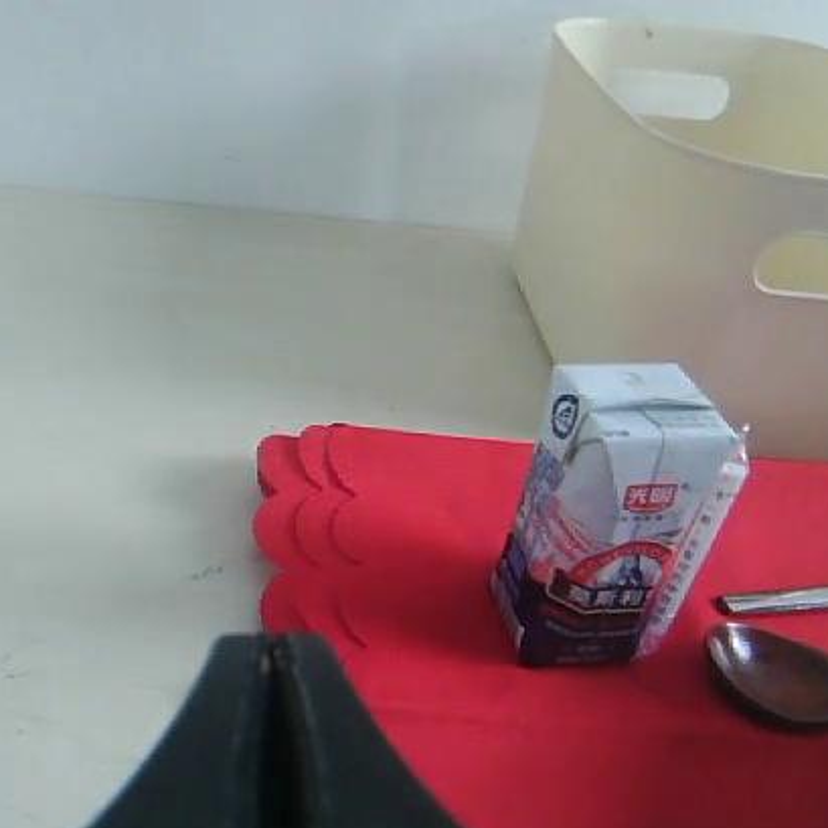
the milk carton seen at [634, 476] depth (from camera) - 12 inches
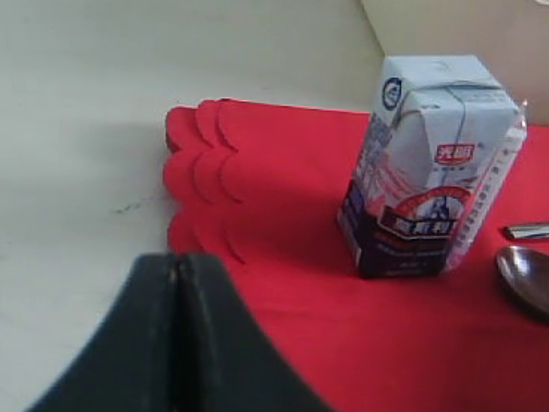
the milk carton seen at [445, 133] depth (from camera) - 12 inches
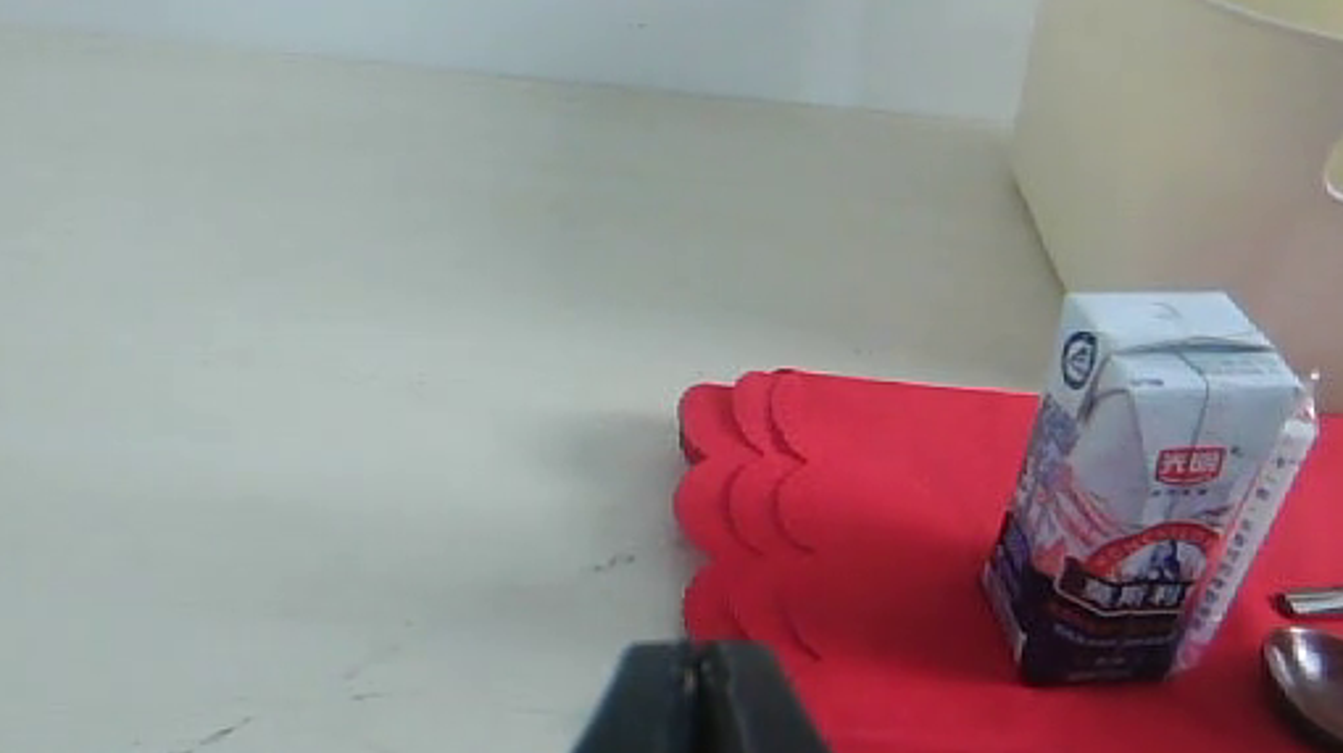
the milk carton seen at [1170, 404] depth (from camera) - 11 inches
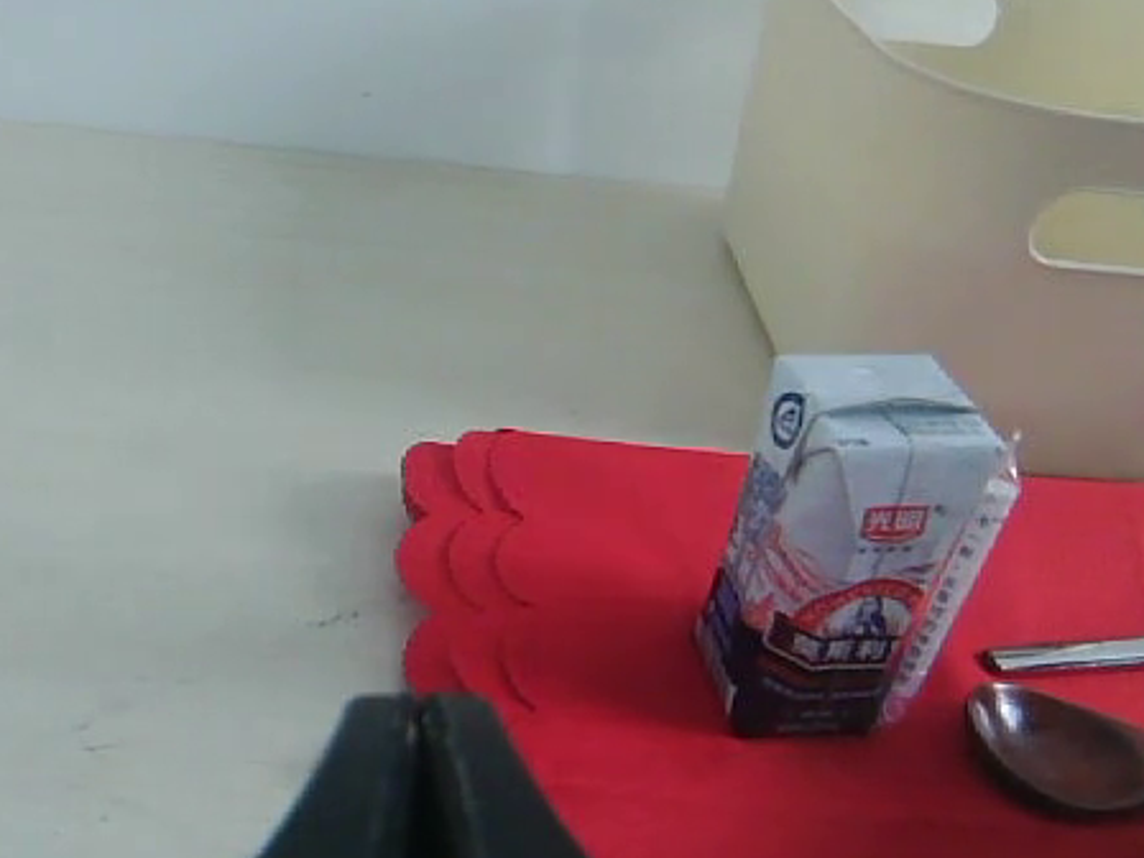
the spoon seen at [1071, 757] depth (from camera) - 14 inches
